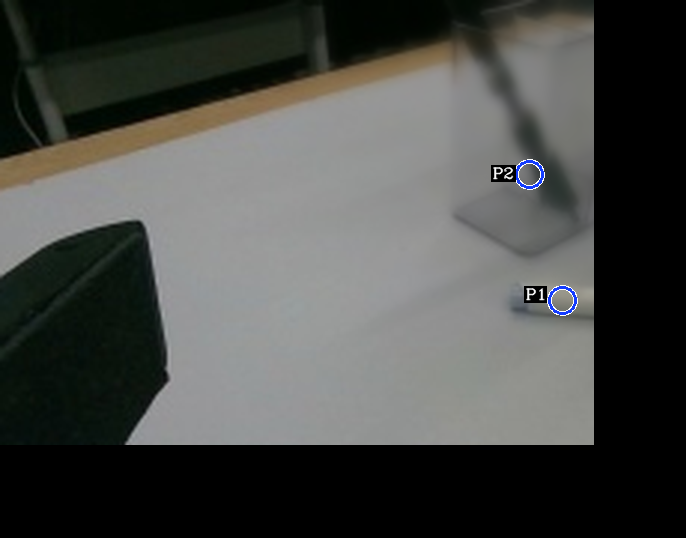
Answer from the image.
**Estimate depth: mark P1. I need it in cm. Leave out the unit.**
25.7

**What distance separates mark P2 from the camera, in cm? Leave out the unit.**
28.5

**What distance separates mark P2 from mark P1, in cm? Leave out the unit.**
6.2

